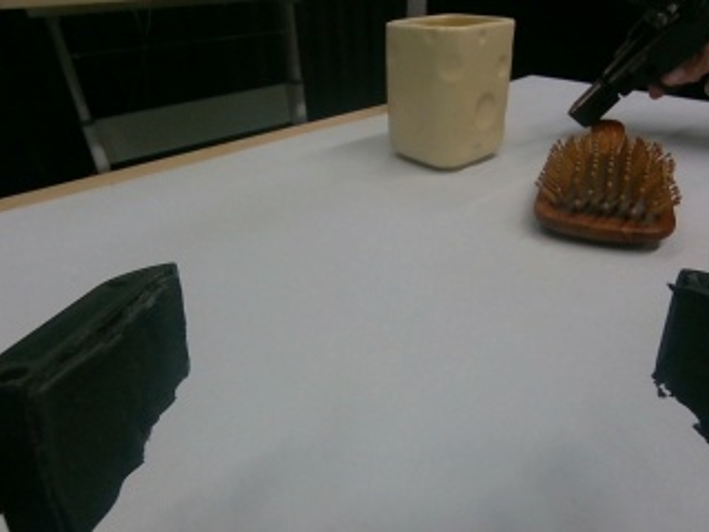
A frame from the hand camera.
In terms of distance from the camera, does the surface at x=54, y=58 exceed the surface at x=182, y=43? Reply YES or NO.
NO
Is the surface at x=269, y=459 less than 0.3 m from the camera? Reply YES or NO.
YES
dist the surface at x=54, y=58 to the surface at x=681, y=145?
1.660 m
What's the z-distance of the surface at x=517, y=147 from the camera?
0.446 m
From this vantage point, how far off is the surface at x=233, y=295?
0.268 m
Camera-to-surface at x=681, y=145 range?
0.426 m
